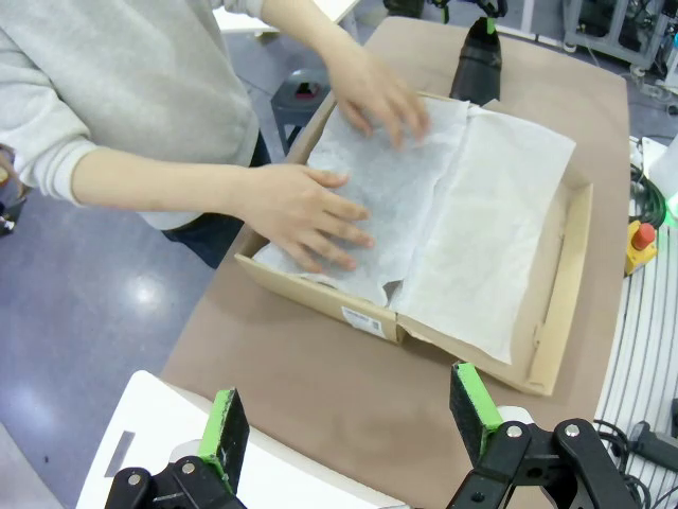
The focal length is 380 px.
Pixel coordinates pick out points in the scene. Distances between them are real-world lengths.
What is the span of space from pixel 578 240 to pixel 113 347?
1.969 m

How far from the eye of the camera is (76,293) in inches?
73.65

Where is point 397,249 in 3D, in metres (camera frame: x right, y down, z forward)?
(0.066, -0.012, 0.430)

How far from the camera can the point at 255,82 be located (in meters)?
2.142

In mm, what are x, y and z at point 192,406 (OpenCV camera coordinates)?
(-156, 155, 369)

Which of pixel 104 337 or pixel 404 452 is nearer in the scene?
pixel 404 452

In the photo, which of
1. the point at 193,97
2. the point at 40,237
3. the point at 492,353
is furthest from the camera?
the point at 40,237

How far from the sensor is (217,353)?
540 millimetres

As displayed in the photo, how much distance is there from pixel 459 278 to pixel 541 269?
0.567 ft

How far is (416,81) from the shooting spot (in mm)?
699

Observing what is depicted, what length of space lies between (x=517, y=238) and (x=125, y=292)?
191.0 centimetres

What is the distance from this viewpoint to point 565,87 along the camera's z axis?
0.640 m

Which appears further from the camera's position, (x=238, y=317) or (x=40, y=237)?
(x=40, y=237)

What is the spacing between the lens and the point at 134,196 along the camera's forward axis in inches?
15.76

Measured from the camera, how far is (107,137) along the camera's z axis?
47.8cm

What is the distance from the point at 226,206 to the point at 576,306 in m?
0.481

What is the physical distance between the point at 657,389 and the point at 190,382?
792 mm

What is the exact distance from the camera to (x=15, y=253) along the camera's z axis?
2156 millimetres

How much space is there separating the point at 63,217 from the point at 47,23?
2.402 metres

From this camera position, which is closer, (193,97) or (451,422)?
(451,422)

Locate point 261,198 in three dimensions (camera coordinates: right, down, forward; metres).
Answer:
(-0.082, -0.065, 0.394)

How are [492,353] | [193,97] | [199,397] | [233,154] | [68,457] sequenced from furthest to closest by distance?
[68,457] → [233,154] → [193,97] → [199,397] → [492,353]

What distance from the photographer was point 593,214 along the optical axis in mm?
523
